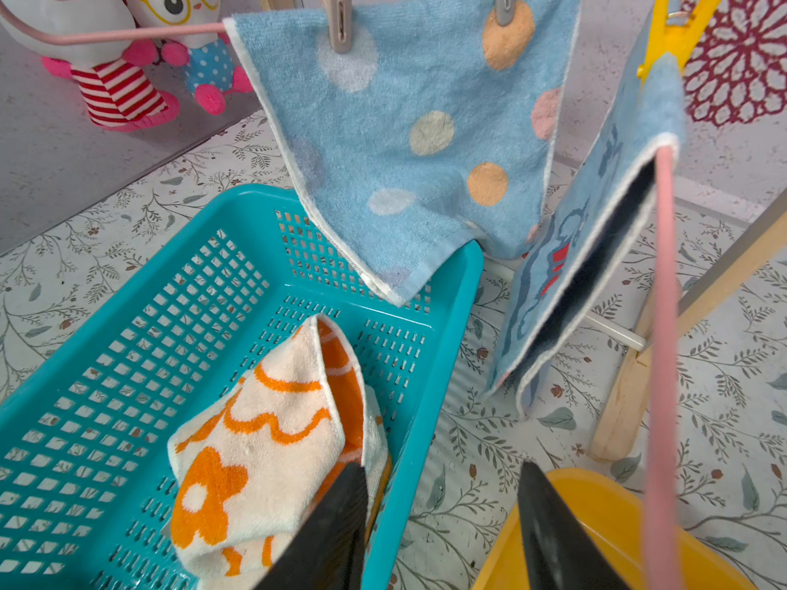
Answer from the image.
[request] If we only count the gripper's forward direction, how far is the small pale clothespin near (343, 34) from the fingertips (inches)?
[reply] about 7.8in
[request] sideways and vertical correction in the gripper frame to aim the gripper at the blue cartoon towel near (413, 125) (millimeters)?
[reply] left: 27mm and up: 79mm
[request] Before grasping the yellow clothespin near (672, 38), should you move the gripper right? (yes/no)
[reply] yes
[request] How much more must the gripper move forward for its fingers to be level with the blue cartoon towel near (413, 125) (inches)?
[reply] about 10.0in
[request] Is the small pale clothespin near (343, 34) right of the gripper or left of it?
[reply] left
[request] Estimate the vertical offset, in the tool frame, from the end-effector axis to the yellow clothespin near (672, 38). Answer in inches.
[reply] up: 4.5in
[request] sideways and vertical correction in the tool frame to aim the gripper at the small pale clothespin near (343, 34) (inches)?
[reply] left: 2.6in and up: 5.2in
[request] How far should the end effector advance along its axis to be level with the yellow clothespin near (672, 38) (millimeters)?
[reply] about 112mm
